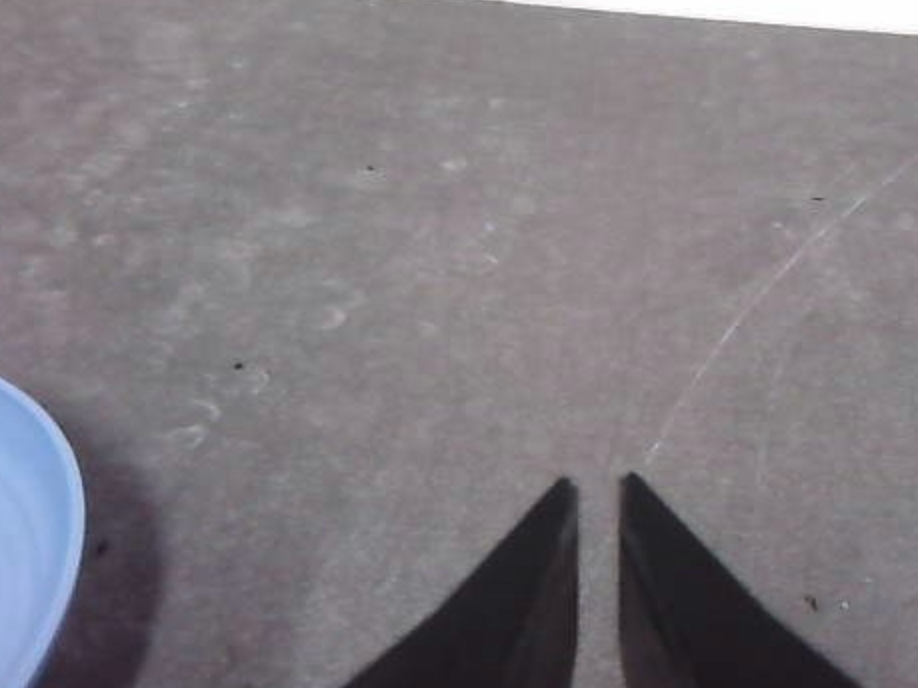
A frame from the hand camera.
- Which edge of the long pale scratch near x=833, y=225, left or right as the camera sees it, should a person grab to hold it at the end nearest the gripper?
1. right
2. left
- 2.
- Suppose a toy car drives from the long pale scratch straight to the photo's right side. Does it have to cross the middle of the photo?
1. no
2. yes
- 1.
